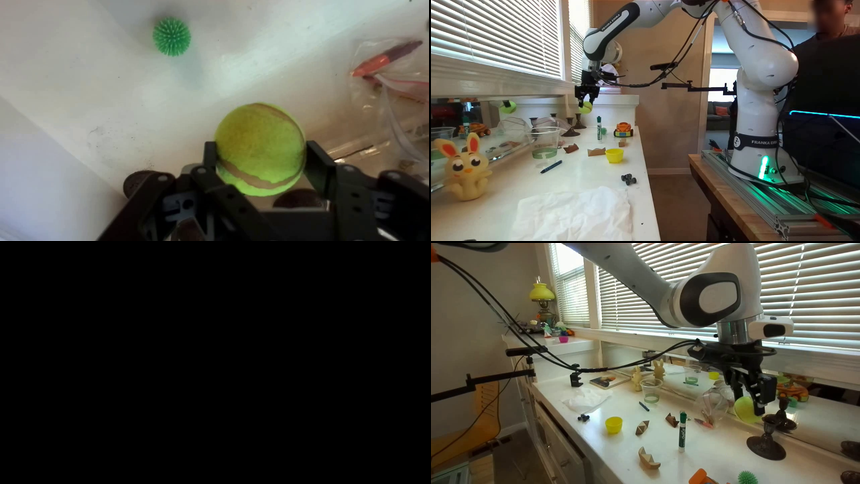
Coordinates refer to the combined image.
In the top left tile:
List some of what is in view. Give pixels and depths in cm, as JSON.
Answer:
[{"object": "spiky green ball", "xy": [172, 36], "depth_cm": 24.0}]

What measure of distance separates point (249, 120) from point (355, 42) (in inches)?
7.82

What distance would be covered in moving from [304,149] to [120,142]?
0.28 meters

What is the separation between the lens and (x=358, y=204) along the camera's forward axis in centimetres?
9.0

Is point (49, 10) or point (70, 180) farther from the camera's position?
point (70, 180)

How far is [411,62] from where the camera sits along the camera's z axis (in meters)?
0.28

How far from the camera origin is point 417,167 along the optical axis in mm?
339

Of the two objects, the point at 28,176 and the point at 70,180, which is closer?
the point at 28,176

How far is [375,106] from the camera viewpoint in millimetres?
310

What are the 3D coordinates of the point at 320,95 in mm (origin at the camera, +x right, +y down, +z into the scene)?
(129, -33, 304)

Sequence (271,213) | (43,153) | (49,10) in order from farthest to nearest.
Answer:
(43,153) > (49,10) > (271,213)

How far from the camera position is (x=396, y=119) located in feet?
0.73

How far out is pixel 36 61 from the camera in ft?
0.93

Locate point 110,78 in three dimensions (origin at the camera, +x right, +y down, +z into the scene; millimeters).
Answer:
(-127, -52, 295)

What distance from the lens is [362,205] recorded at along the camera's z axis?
0.09m

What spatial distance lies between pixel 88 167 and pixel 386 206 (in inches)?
15.12

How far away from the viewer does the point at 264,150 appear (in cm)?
13.7

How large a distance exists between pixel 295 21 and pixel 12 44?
1.014 ft
